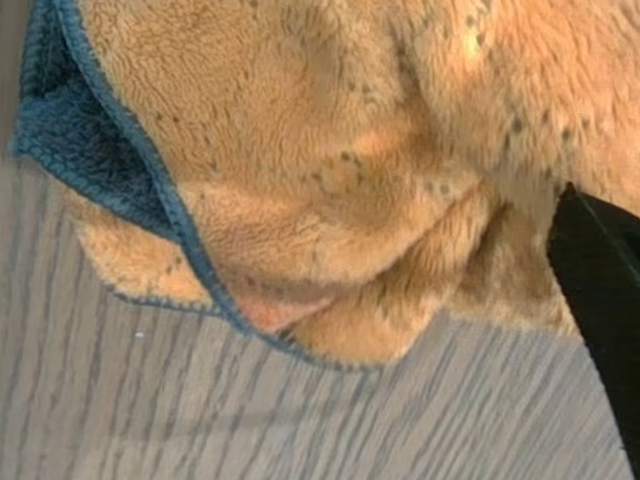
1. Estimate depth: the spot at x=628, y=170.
14 centimeters
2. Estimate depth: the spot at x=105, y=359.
24 centimeters
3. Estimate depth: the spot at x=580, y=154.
14 centimeters
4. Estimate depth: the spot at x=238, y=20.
15 centimeters
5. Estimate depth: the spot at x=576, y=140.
14 centimeters
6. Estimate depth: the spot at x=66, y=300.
23 centimeters
